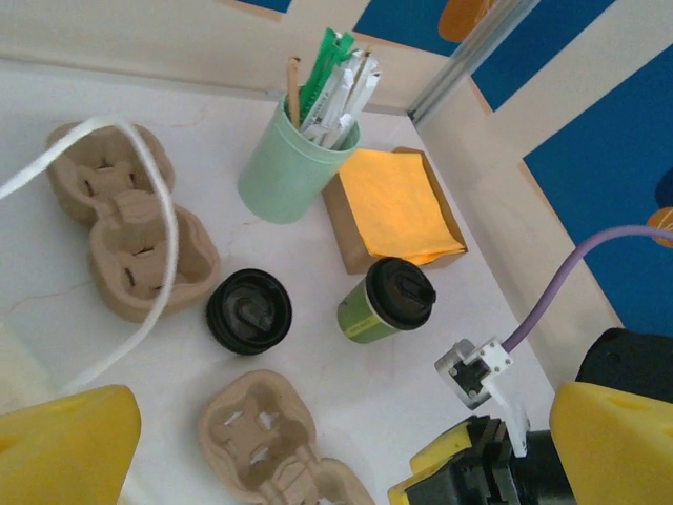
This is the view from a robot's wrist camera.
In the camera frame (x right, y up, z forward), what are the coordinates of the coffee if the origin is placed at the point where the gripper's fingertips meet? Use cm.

(5.0, -1.8, 35.7)

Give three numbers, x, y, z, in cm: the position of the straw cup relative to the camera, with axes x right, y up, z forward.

(-6.1, 9.8, 49.0)

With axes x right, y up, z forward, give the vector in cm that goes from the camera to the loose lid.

(-9.8, -6.7, 45.9)

